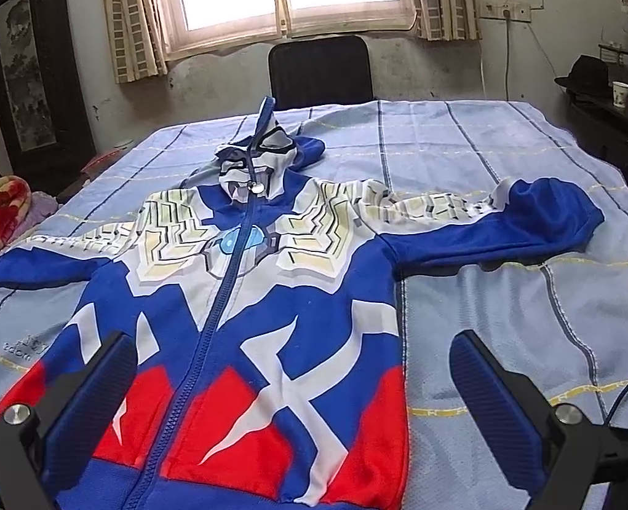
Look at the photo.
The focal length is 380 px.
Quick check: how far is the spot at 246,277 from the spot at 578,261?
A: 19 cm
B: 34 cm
B
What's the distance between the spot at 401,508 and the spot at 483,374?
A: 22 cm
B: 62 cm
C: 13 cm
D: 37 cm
C
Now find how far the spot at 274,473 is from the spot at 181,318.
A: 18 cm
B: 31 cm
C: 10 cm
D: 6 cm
A
